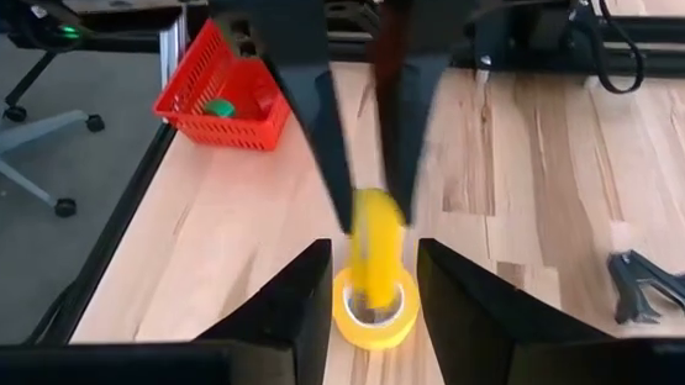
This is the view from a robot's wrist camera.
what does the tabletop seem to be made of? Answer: it looks like it's made of light-coloured wood.
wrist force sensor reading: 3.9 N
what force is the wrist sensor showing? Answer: 3.9 N
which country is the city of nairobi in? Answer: nairobi is in kenya.
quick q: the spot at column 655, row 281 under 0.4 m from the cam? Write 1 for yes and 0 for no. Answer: 1
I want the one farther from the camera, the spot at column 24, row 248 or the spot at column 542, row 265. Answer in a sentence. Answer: Comparing how far the spot at column 24, row 248 and the spot at column 542, row 265 are from the camera, the farther is the spot at column 24, row 248.
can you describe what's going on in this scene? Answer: a robot workspace is set up on a table, with dark gripper fingers reaching in from the top and more dark jaws at the bottom edge. there's a blurry yellow object between the upper fingers, just over a yellow ring on the table. a red basket sits towards the back left, a small dark gadget is off to the right, and part of a wheeled chair base shows on the floor.
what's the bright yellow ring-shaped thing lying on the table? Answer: it looks like a roll of yellow tape.
